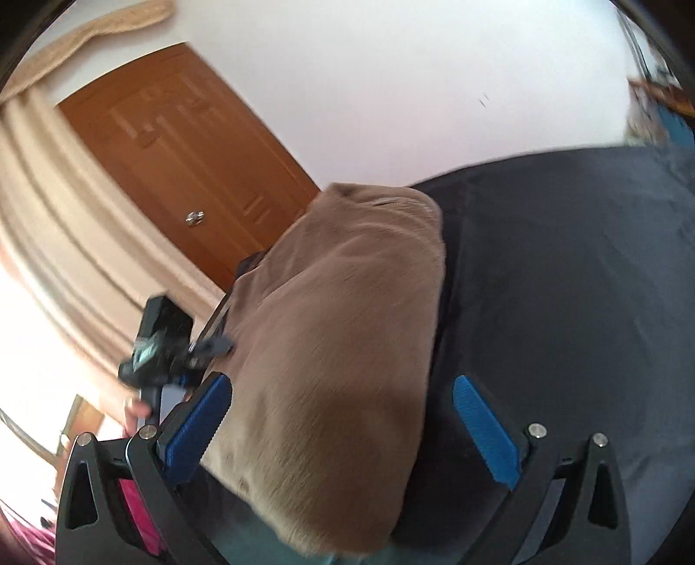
In the real scene, pixel (143, 229) and pixel (478, 87) are separated by 64.2 inches, point to point.
The estimated depth of the brown wooden door at (183, 165) from the camera is 41.3 inches.
Relative to the camera, pixel (515, 167) sits at a depth of 7.7 inches.
